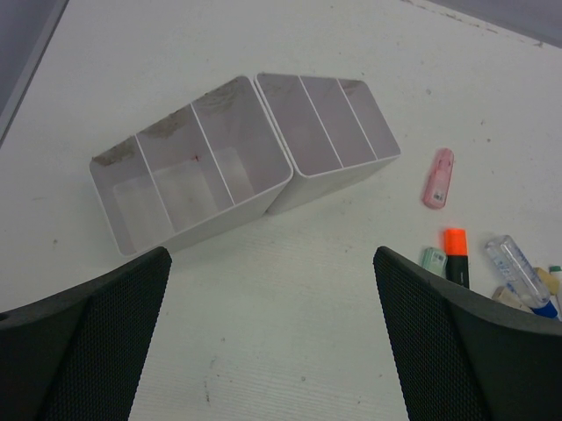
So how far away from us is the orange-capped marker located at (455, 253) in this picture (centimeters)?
Approximately 41 cm.
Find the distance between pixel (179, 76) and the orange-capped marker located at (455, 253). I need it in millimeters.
Looks like 390 mm.
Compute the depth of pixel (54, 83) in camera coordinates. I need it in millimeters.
Looks like 373 mm.
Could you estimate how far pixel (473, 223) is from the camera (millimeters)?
Roughly 438 mm from the viewpoint.
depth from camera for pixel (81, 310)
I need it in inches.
3 in from the camera.
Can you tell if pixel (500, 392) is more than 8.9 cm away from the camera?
nope
